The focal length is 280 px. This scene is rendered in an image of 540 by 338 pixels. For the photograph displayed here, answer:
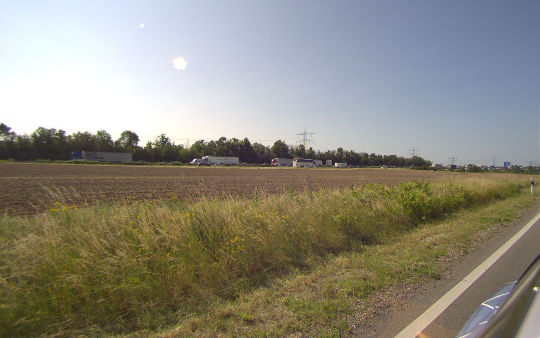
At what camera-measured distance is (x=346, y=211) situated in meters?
7.52

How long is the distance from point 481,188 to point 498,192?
1.71 meters

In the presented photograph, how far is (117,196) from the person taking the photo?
33.4 ft

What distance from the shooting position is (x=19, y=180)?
1502 cm

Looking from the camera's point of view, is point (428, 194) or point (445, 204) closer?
point (428, 194)

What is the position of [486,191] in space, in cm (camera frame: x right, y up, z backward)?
(1083, -124, -1377)

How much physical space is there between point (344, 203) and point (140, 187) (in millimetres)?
10278

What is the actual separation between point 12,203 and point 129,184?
726 cm

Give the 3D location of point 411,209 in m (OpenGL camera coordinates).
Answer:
(4.45, -1.28, -8.54)

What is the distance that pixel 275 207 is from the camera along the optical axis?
6.64 m

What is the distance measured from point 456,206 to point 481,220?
266 centimetres

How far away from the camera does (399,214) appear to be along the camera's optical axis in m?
8.08

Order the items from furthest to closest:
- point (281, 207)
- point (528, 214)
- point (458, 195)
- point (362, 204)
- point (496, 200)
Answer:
point (496, 200), point (458, 195), point (528, 214), point (362, 204), point (281, 207)

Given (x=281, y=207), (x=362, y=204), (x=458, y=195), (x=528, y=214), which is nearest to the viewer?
(x=281, y=207)

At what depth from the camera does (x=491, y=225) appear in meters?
7.39

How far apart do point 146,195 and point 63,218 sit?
6665 mm

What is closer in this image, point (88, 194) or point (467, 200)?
point (88, 194)

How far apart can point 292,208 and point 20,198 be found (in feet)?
28.7

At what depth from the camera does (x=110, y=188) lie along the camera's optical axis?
12840mm

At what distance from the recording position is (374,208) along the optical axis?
741 cm

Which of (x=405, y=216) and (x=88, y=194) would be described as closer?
(x=405, y=216)

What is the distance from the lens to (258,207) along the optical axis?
653 cm

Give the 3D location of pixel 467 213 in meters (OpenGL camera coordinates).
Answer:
(6.68, -1.51, -9.26)
